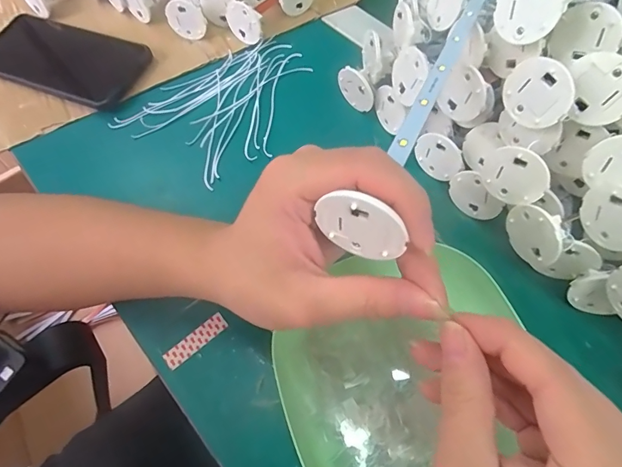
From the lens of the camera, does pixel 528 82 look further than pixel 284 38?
No

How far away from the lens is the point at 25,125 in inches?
14.49

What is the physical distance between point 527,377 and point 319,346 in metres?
0.144

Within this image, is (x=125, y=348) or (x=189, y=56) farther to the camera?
(x=125, y=348)

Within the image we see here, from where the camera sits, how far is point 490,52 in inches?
10.65

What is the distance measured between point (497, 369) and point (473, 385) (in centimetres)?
1.5

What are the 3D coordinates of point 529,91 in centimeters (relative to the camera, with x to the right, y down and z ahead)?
(12.6, -8.2, 23.3)

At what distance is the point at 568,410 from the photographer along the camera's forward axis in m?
0.134

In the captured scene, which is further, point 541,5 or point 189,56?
point 189,56

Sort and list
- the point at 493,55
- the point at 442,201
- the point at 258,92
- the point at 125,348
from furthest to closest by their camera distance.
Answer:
the point at 125,348, the point at 258,92, the point at 442,201, the point at 493,55

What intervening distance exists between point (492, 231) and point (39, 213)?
0.304 meters

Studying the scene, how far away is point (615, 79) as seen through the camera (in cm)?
21.4

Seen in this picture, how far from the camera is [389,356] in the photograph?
25.8 centimetres

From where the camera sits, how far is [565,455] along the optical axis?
0.422ft

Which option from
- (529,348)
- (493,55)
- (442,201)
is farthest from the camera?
(442,201)

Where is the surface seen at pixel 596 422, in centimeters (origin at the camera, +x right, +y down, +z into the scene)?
(8.8, 5.8, 13.0)

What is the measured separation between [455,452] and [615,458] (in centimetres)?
4.8

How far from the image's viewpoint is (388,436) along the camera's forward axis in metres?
0.243

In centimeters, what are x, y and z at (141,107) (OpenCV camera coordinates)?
(-15.0, -11.2, 36.2)

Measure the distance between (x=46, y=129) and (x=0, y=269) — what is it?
15.6cm

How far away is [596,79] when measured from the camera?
0.221 m

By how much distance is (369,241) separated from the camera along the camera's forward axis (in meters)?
0.168

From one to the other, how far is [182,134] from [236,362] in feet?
0.689
